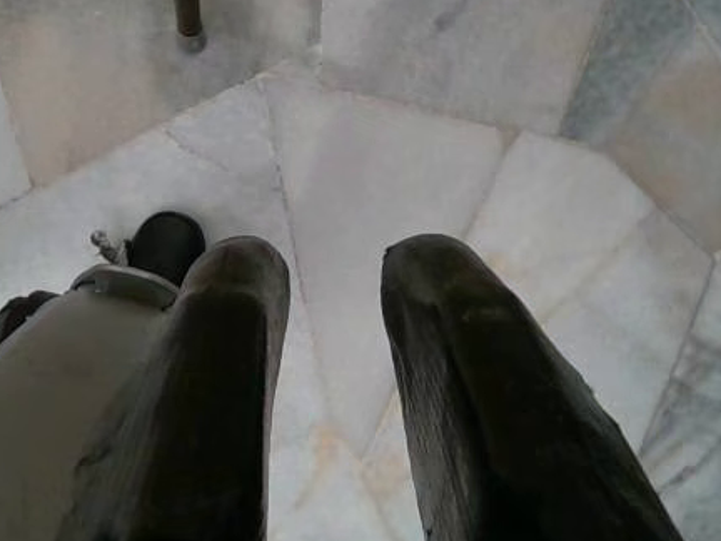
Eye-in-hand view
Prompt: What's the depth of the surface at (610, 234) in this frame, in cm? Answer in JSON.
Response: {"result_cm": 70.8}

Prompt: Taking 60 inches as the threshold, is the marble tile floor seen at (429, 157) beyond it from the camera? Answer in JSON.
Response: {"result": false}

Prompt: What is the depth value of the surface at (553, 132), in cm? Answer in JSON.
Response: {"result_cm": 68.0}

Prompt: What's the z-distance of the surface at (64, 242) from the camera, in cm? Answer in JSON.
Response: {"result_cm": 62.5}

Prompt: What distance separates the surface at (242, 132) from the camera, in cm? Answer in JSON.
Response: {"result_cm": 63.2}

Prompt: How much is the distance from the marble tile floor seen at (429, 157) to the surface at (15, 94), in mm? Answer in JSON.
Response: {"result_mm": 403}

